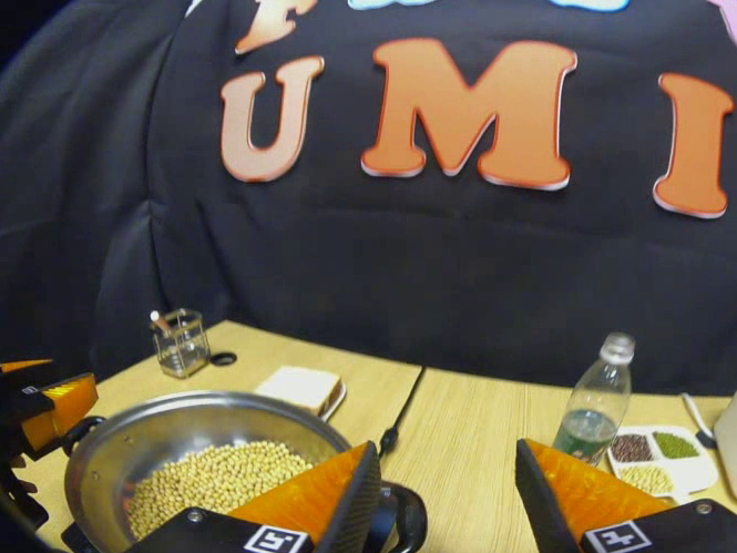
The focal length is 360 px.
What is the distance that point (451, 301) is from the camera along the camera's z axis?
613 mm

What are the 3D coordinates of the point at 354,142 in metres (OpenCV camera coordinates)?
(-0.035, -0.271, 0.597)

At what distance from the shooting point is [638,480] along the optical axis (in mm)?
248

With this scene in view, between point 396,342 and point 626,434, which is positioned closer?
point 626,434

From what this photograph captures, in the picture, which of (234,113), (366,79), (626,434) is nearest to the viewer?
(626,434)

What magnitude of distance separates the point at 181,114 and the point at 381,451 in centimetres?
81.6

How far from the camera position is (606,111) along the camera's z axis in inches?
16.61

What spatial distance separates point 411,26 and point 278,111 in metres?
0.32

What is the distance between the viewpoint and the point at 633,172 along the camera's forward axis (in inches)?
17.15

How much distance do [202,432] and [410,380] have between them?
34.2cm

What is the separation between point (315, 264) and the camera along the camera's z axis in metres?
0.69

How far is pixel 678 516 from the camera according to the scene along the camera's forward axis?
0.04 m

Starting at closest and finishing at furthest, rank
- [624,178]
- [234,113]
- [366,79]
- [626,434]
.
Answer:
[626,434]
[624,178]
[366,79]
[234,113]

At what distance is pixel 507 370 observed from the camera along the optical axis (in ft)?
2.00

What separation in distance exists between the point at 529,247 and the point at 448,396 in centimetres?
30.5

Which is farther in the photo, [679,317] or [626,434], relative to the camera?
[679,317]

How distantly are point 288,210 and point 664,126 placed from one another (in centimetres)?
71.5

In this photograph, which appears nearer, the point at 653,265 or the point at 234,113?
the point at 653,265

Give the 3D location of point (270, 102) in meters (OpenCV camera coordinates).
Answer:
(-0.220, -0.400, 0.631)

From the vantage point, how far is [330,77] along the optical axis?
575 millimetres

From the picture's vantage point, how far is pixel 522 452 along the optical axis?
0.376 ft

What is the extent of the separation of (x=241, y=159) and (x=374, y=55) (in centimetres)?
35.6

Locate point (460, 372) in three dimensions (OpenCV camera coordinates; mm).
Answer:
(173, 212, 644)
